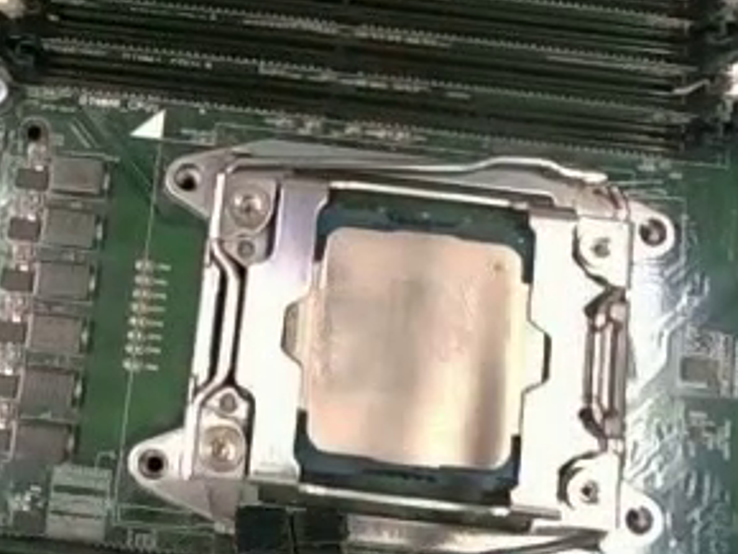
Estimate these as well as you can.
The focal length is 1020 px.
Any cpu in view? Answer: Yes.
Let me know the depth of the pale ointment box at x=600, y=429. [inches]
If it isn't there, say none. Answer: none
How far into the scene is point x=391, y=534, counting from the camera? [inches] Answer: 7.9
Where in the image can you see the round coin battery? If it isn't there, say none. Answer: none
